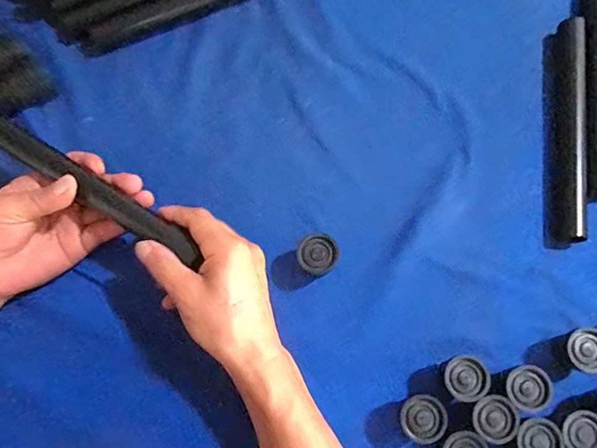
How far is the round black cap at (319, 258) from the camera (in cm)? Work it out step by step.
Edges: (318, 232), (318, 278)
Real span ≈ 4.0 cm
Apparent span = 278 - 232 = 46 px
Focal length ≈ 450 px
Depth = focal length × real span / apparent span = 450 × 4.0 / 46 = 39.1 cm
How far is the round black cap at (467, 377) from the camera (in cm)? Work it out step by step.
Edges: (443, 379), (490, 379)
Real span ≈ 3.9 cm
Apparent span = 490 - 443 = 47 px
Depth = focal length × real span / apparent span = 450 × 3.9 / 47 = 37.3 cm
